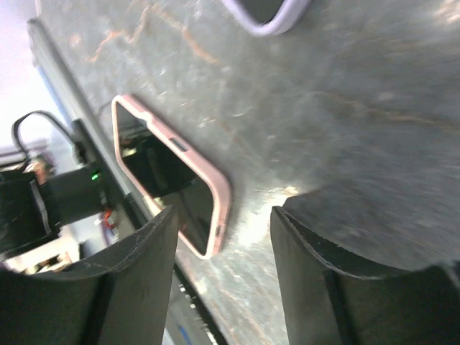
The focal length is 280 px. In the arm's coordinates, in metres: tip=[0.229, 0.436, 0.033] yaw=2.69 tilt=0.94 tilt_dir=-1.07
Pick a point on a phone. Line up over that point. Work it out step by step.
Phone: pixel (165, 168)
Going straight down, the gripper lands at: (254, 199)
Offset right in the picture: about -0.084 m
Offset up in the picture: about -0.002 m
Picture right, in the arm's axes = (cos(yaw), sin(yaw)) = (cos(2.69), sin(2.69)) = (-0.900, 0.436)
Picture up, in the arm's axes = (-sin(yaw), cos(yaw)) = (-0.436, -0.900)
Move = offset right * picture right + offset up * picture up = -0.084 * (-0.900, 0.436) + (-0.002) * (-0.436, -0.900) = (0.076, -0.035) m
New position = tip + move = (0.229, 0.436) + (0.076, -0.035) = (0.305, 0.401) m
Length of the move = sqrt(0.076^2 + (-0.035)^2) = 0.084 m
Lined up before moving (within 0.02 m)? 0.084 >= 0.02, so no
